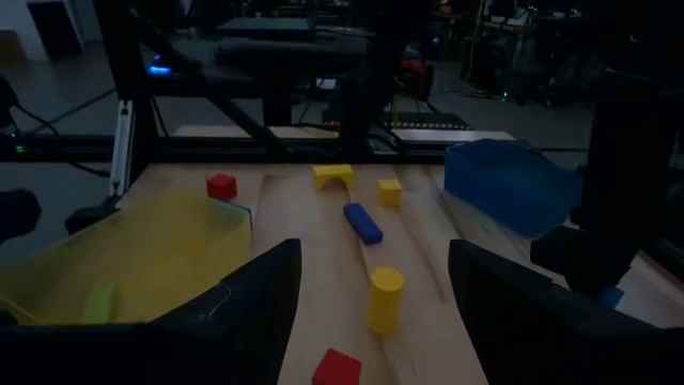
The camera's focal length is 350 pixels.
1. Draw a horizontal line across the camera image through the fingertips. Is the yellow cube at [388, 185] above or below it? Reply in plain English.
The yellow cube at [388, 185] appears above the fingertips in the camera image.
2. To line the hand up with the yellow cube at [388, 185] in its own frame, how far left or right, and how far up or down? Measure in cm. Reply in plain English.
The alignment correction needed for the yellow cube at [388, 185] in the end effector's frame is 5.4 centimetres right and 11.6 centimetres down.
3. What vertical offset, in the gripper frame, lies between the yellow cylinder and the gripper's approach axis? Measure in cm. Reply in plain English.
The gripper's vertical error to the yellow cylinder, expressed in its own frame, is 12.5 centimetres down.
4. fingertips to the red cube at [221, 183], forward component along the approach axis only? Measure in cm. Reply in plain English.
The forward offset of the red cube at [221, 183] from the gripper's fingertips along the approach axis is 37.4 centimetres.
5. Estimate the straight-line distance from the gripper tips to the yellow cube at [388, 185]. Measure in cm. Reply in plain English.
The gap between the jaw tips and the yellow cube at [388, 185] is about 42.0 centimetres.
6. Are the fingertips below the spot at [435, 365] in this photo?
No.
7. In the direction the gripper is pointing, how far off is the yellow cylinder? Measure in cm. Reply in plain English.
The along-axis distance from the fingertips to the yellow cylinder works out to 17.0 centimetres.
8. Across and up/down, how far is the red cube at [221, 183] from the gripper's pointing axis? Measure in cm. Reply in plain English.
The in-plane displacement from the gripper axis to the red cube at [221, 183] amounts to 18.8 centimetres left and 10.4 centimetres down.
